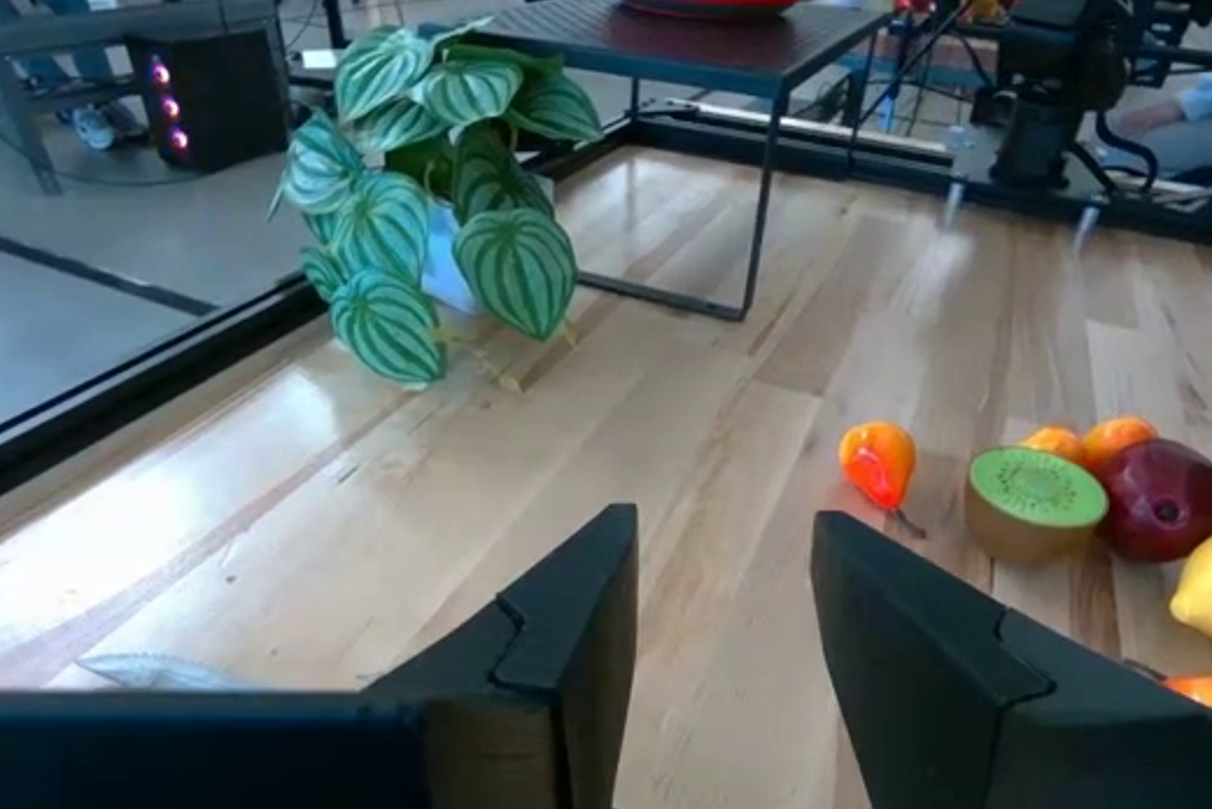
Operator: The cut kiwi and the green striped leafy plant: which one is nearer to the camera?
Robot: the cut kiwi
Operator: More than 30 mm wide: is that true of the cut kiwi?
Robot: yes
Operator: Kindly provide the distance between the cut kiwi located at (1036, 497) and the green striped leafy plant located at (439, 99). [mm]
Robot: around 316 mm
